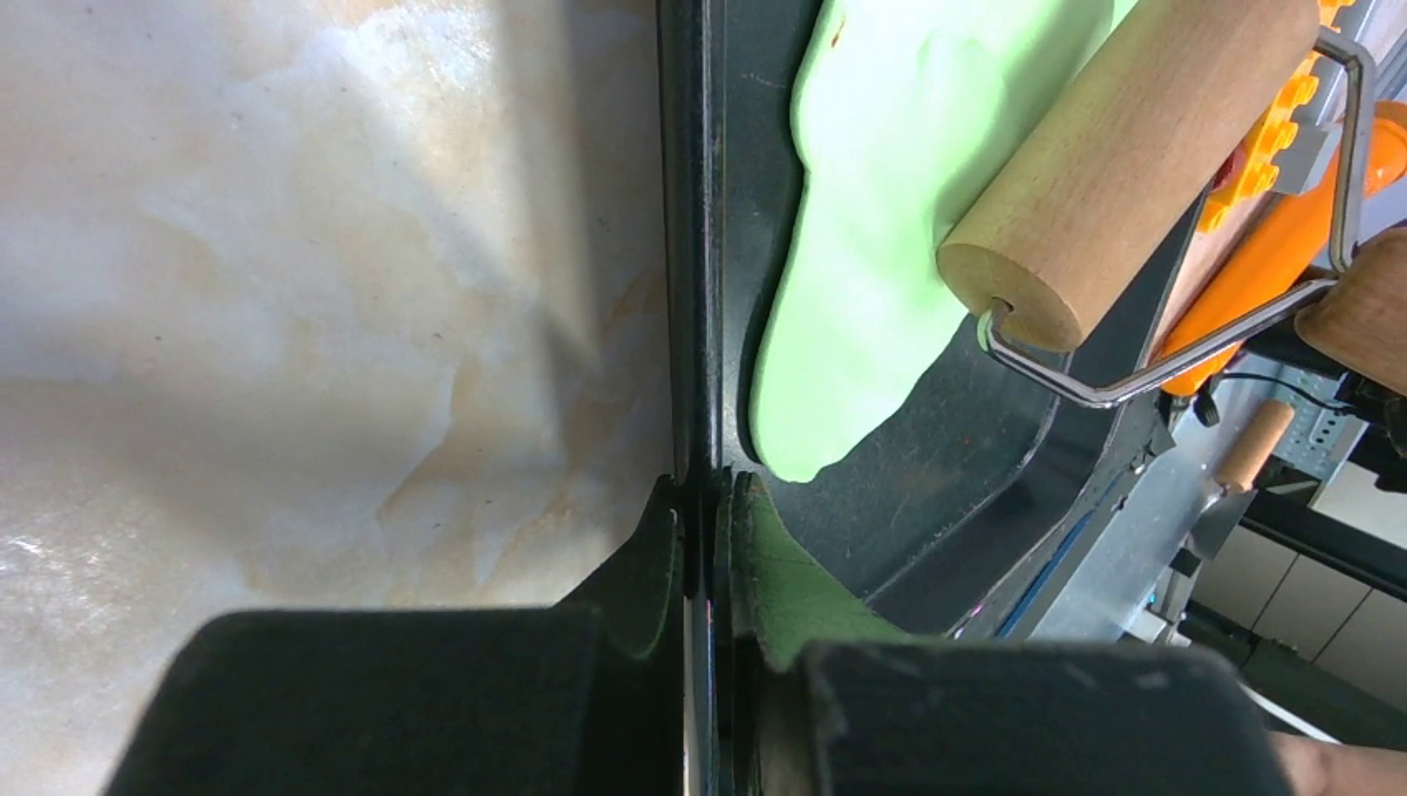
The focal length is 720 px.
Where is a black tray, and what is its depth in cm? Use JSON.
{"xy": [934, 521], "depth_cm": 27.7}
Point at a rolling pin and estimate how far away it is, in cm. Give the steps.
Position in the image: (1052, 241)
Endpoints: (1063, 93), (1196, 197)
Apparent size = sqrt((1196 - 1063)**2 + (197 - 93)**2) = 169 px
True size ~ 3.9 cm
Depth = focal length * true size / apparent size = 720 * 3.9 / 169 = 16.6 cm
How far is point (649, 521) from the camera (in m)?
0.117
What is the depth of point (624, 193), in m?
0.118
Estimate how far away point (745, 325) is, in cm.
15.1
